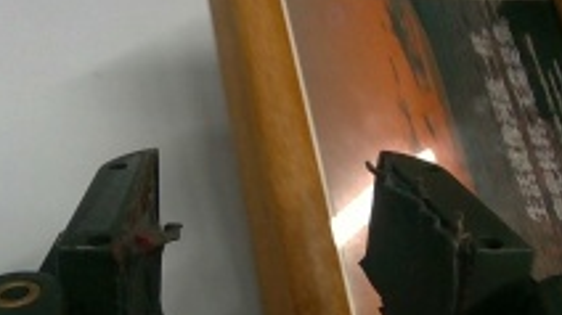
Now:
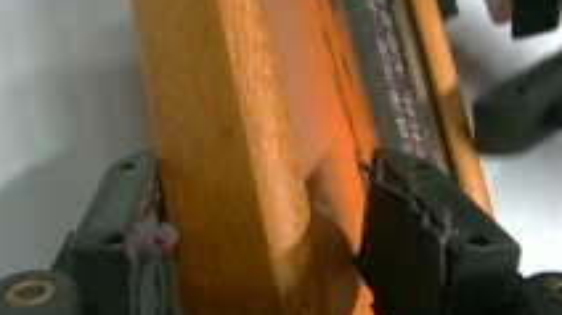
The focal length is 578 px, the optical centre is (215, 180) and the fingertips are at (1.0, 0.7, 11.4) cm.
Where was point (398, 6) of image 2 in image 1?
[542, 32]
